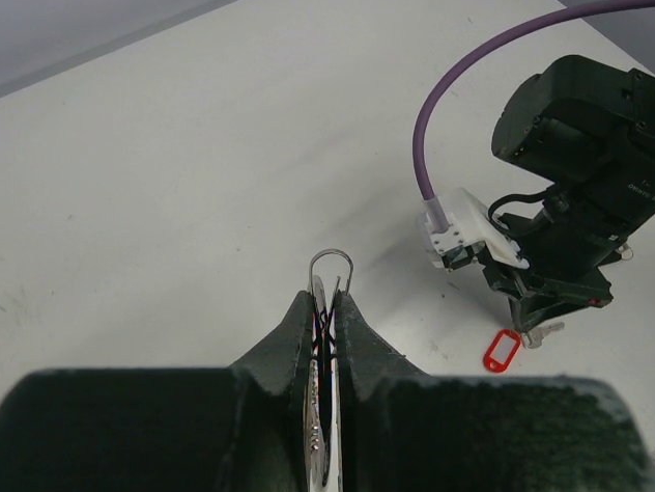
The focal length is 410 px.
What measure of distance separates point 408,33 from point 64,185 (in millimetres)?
471

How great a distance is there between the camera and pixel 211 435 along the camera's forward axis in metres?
0.031

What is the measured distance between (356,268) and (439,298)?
90 millimetres

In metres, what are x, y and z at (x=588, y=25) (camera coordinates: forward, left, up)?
(0.617, -0.399, 0.337)

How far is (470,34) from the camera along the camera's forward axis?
57.7cm

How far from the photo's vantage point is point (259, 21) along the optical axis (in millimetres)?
540

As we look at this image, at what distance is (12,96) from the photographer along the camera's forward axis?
1.474ft

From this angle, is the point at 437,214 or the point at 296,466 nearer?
the point at 296,466

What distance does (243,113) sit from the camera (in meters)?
0.475

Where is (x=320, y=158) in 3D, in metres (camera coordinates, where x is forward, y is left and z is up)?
(0.461, 0.008, 0.099)

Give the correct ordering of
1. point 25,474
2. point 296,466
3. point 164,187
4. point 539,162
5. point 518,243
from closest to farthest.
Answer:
point 25,474 < point 296,466 < point 539,162 < point 518,243 < point 164,187

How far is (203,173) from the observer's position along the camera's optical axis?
1.430 feet

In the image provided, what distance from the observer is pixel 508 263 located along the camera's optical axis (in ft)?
0.979

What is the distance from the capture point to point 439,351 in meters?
0.387

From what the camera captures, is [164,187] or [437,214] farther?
[164,187]

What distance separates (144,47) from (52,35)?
0.314 feet

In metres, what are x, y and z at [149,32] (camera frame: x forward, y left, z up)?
(0.514, 0.226, 0.270)

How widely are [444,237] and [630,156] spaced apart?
11.8cm

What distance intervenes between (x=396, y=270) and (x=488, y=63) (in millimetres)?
344

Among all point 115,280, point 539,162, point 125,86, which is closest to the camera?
point 539,162

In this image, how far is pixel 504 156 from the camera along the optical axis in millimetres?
263

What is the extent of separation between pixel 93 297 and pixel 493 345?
38.1cm

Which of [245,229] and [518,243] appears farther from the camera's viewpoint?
[245,229]
